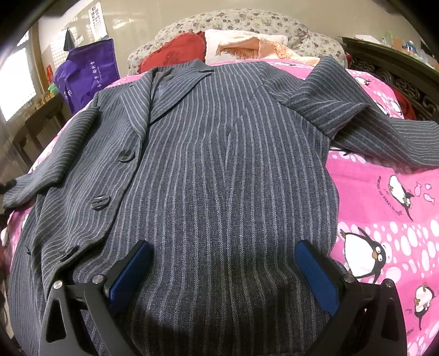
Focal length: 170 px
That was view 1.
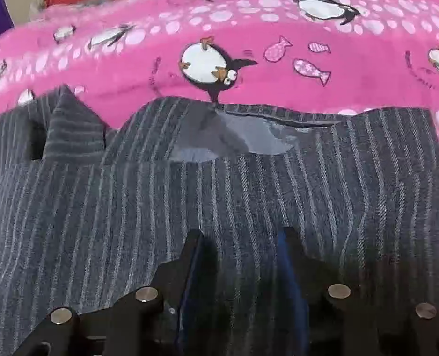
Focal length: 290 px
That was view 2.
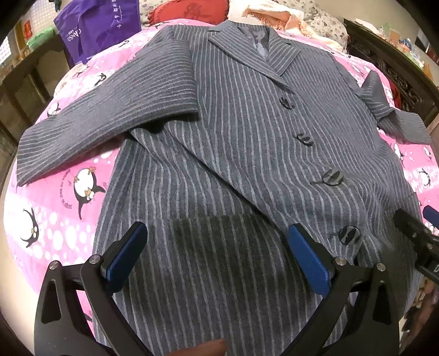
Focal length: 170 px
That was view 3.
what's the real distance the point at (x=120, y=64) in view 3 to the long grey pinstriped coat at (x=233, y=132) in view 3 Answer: Roughly 30 centimeters.
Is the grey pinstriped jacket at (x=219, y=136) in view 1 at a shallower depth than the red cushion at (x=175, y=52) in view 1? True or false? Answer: True.
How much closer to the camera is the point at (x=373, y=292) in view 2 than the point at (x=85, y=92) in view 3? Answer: 13 centimeters.
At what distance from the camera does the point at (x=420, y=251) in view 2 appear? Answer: Roughly 9 centimeters.
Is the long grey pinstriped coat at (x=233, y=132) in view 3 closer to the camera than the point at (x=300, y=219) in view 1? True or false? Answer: False.
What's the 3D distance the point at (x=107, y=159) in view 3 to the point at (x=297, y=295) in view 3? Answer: Roughly 23 centimeters.
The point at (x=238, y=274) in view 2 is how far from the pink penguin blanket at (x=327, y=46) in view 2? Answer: Roughly 16 centimeters.
